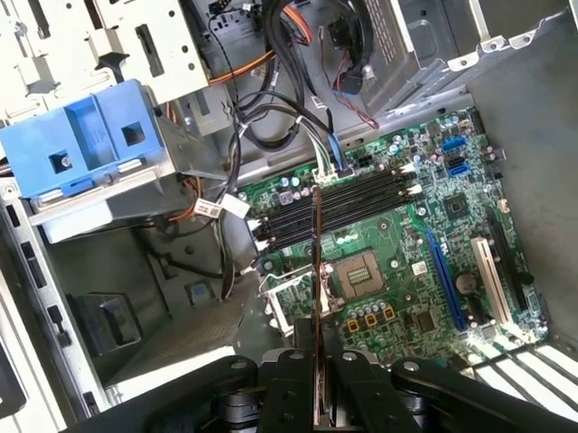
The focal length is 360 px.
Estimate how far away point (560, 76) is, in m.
0.235
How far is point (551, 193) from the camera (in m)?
0.284
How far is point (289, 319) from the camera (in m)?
0.340
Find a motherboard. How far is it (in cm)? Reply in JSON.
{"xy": [426, 275], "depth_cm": 34.6}
